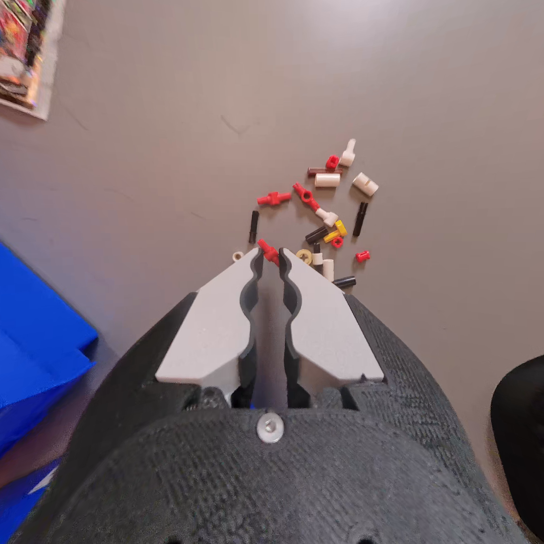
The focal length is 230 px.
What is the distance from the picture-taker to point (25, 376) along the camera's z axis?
0.126m

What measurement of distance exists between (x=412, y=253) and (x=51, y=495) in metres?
0.202

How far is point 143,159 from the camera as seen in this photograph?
0.165m

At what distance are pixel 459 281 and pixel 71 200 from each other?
0.299 meters

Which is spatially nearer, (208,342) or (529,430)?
(208,342)

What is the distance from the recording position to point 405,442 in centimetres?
4.8

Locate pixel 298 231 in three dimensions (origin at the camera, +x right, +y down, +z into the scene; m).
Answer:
(0.020, -0.030, 0.171)

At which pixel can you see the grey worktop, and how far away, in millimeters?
(176,147), 163 millimeters

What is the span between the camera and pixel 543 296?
17.1 cm

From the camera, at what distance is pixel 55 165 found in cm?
16.8

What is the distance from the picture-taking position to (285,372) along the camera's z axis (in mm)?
190

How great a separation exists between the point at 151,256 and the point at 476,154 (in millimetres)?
245

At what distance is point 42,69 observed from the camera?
15.6cm

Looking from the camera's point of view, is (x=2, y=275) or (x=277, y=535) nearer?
(x=277, y=535)

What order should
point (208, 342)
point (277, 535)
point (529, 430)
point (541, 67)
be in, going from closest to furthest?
point (277, 535)
point (208, 342)
point (541, 67)
point (529, 430)

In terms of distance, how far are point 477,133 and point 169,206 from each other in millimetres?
221

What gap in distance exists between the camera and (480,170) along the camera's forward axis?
158 mm

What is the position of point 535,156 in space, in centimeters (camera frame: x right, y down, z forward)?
(17.9, -7.8, 15.5)
